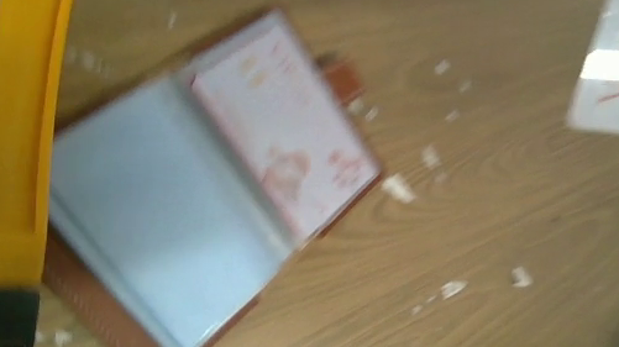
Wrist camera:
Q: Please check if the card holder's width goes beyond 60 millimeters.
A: yes
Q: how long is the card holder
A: 154 millimeters
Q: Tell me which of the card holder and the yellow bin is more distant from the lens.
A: the card holder
